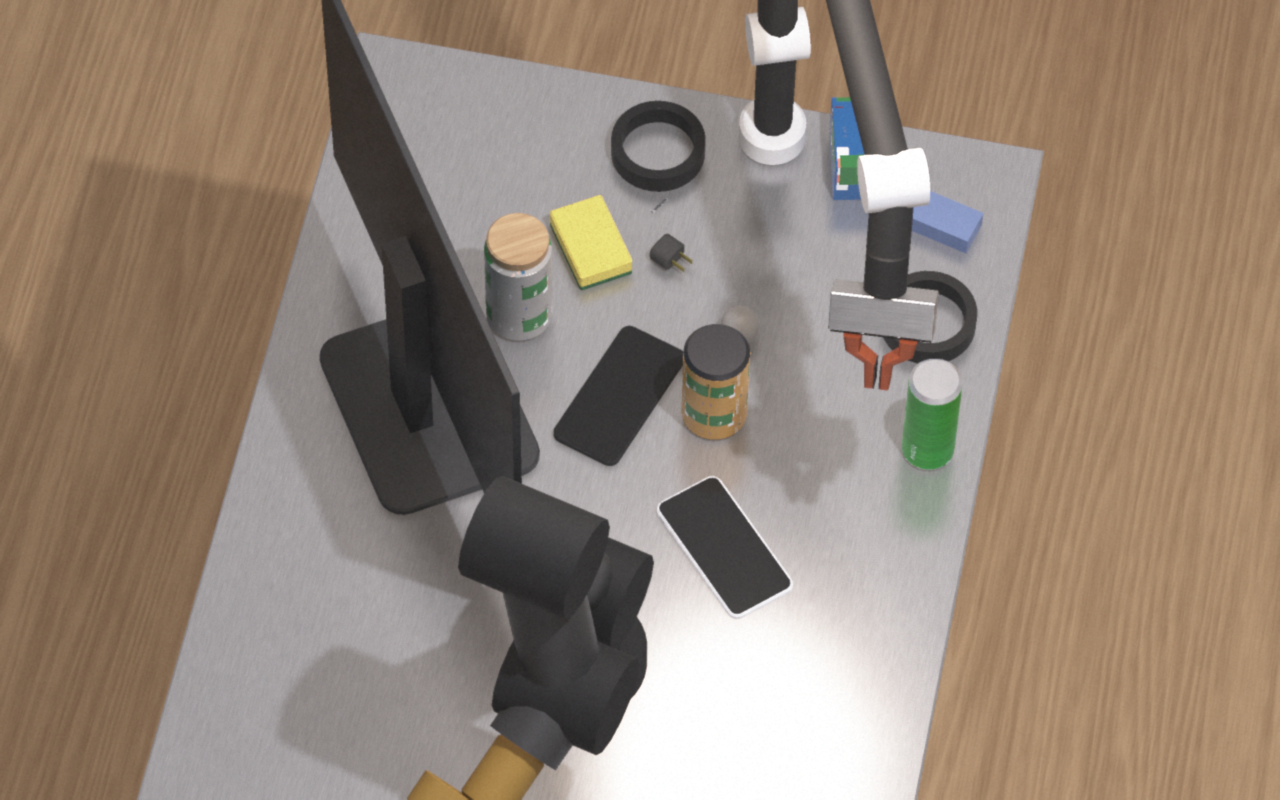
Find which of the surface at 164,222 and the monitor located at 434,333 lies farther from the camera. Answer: The surface at 164,222 is farther.
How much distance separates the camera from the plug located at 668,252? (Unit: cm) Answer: It's roughly 503 centimetres from the lens.
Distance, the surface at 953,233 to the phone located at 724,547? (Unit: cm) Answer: roughly 43 centimetres
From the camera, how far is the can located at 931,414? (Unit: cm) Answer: About 483 centimetres from the camera.
